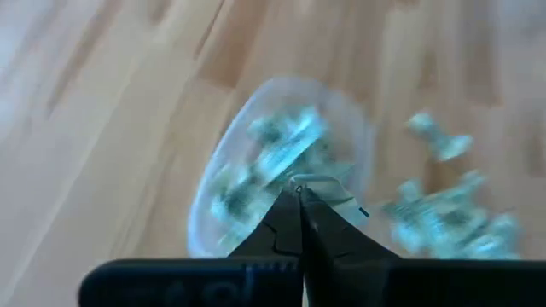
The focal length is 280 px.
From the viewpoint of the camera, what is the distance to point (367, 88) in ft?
0.907

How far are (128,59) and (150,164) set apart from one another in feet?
0.344

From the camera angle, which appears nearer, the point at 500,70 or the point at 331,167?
the point at 331,167

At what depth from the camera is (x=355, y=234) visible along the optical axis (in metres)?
0.070

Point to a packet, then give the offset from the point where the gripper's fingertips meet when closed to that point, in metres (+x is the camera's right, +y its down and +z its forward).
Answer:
(328, 181), offset (0.031, 0.000, 0.101)

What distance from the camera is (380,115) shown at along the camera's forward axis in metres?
0.267

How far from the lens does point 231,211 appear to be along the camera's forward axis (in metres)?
0.196

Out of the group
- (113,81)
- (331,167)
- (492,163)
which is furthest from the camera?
(492,163)

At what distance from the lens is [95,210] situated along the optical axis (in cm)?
20.3

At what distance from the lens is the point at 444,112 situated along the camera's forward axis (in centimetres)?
28.0

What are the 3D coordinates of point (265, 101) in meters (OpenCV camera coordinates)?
(-0.008, -0.050, 0.254)

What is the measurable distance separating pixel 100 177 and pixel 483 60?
409mm

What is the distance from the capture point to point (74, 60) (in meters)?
0.242

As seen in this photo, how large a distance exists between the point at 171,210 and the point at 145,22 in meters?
0.186

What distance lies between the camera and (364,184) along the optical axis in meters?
0.240

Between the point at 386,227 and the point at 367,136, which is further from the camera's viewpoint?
the point at 367,136

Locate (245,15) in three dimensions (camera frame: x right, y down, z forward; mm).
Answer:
(-31, -146, 286)

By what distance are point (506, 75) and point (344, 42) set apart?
0.633ft
